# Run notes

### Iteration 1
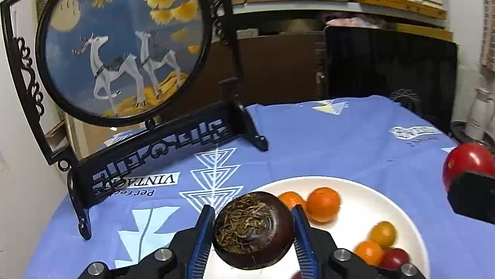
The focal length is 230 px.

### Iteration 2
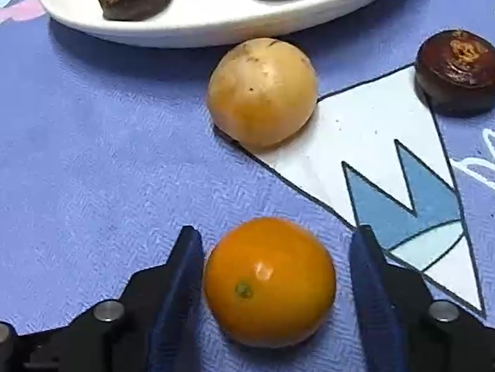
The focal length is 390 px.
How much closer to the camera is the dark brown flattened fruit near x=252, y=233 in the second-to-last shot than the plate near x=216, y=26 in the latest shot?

4.5 cm


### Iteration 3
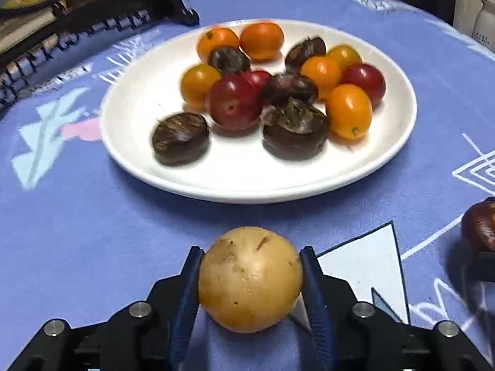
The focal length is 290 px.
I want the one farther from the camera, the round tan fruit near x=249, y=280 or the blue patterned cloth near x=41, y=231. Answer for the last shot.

the blue patterned cloth

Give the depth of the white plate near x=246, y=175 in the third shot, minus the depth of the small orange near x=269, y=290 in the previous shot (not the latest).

9.8 cm

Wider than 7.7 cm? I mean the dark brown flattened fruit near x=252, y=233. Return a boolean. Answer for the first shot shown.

false

